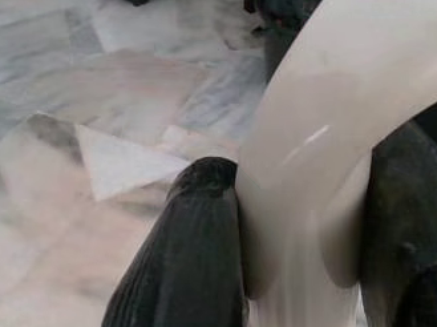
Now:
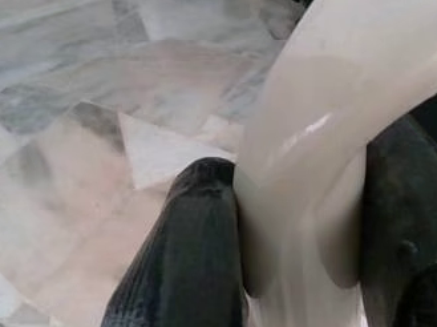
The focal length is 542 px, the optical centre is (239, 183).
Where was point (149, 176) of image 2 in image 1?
[109, 186]
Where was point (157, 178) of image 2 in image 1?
[117, 189]
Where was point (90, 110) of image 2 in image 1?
[46, 122]
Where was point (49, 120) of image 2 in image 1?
[3, 133]
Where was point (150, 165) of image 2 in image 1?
[110, 176]
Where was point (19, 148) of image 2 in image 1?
out of view
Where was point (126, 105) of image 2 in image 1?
[83, 116]
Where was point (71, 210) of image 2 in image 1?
[29, 224]
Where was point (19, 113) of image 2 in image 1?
out of view
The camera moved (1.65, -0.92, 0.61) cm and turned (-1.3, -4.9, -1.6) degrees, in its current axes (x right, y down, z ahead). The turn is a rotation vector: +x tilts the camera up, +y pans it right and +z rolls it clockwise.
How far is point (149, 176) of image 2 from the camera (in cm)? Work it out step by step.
In image 1: (109, 186)
Lens distortion: small
Corrected for the turn = (109, 186) rotated by (1.3, 4.9, 1.6) degrees = (157, 171)
Shift in x = 157 − 149 = 8 px, too small to triangulate
Depth by eye ≈ 115.1 cm
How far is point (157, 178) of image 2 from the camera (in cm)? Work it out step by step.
In image 1: (117, 189)
Lens distortion: small
Corrected for the turn = (117, 189) rotated by (1.3, 4.9, 1.6) degrees = (165, 174)
Shift in x = 165 − 157 = 8 px, too small to triangulate
Depth by eye ≈ 114.6 cm
